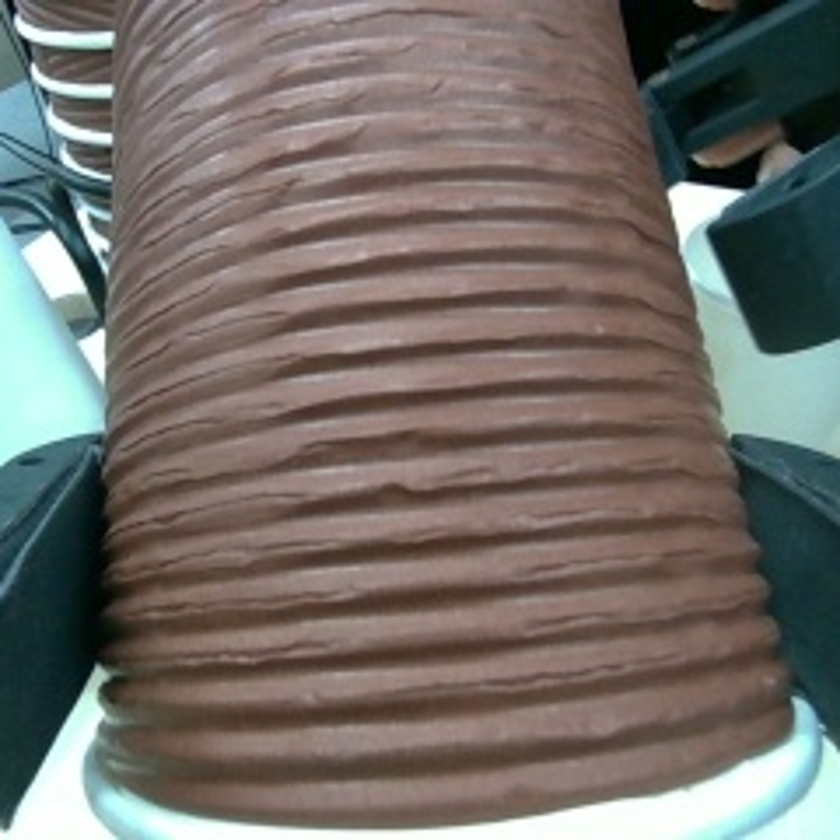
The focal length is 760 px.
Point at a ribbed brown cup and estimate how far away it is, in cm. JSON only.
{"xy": [442, 631], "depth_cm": 5.7}
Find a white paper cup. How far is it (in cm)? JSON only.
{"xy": [789, 393], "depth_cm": 24.3}
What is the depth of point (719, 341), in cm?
24.6
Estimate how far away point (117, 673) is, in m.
0.07
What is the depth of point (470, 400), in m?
0.06
